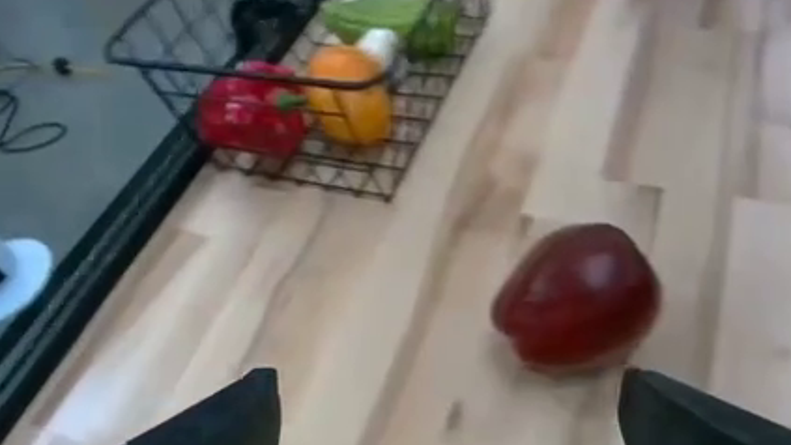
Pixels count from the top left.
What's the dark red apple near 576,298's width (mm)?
80 millimeters
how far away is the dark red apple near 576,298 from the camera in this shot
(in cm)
29.9 centimeters
